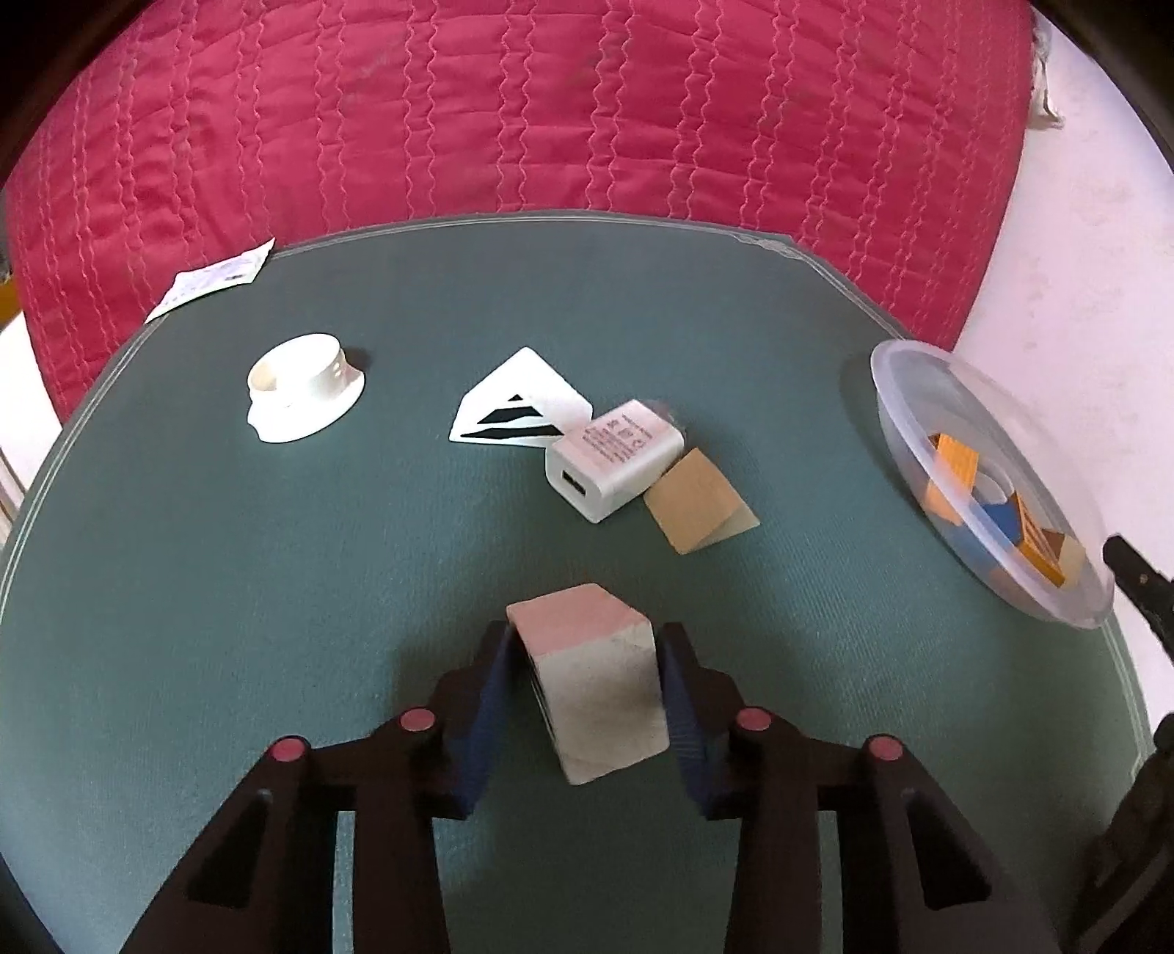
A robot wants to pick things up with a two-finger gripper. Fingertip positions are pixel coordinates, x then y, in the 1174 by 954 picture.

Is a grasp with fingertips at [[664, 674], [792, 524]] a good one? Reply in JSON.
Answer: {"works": false, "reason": "misses"}

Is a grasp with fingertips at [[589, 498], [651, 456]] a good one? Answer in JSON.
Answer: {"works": false, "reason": "too_narrow"}

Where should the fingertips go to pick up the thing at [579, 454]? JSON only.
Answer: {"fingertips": [[555, 547], [699, 440]]}

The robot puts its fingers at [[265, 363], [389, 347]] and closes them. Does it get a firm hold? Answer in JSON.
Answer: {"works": false, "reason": "slips"}

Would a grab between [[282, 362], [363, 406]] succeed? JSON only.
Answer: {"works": true}

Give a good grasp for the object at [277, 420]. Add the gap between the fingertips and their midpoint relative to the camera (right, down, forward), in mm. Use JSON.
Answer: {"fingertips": [[236, 427], [373, 362]], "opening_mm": 78, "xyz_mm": [-139, -59, 183]}

